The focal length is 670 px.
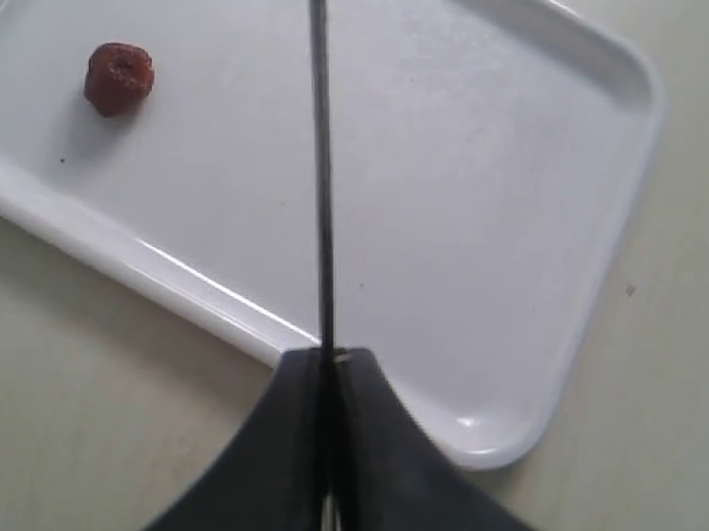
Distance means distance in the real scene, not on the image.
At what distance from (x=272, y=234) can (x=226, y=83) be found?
6.4 cm

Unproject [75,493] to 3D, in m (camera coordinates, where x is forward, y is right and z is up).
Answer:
(0.221, -0.090, -0.074)

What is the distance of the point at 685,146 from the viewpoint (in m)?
0.301

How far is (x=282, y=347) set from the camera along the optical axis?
23.7cm

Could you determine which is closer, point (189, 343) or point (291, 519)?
point (291, 519)

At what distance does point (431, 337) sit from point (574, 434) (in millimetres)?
64

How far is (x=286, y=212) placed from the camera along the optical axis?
0.253 m

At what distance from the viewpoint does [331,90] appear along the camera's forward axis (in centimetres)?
26.9

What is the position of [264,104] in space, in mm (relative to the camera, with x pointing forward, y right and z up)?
(261, -36, 64)

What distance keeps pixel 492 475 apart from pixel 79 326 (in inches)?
6.11

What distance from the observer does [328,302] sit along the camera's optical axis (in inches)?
9.73

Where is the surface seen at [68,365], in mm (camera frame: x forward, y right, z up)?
(228, -97, -34)

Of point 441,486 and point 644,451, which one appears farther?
point 644,451

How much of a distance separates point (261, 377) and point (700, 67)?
0.793 ft

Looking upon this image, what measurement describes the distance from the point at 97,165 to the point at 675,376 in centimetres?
23.5

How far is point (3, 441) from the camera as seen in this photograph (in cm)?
21.9

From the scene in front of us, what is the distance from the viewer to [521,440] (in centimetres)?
24.9

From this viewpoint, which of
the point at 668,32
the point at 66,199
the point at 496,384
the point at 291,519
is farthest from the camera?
the point at 668,32

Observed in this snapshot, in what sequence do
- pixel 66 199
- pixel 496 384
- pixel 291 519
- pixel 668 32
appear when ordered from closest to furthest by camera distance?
pixel 291 519, pixel 66 199, pixel 496 384, pixel 668 32

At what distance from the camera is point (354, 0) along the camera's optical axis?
0.280m

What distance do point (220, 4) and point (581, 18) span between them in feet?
0.507

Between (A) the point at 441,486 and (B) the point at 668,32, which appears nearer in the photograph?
(A) the point at 441,486

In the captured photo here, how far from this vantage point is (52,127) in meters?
0.241
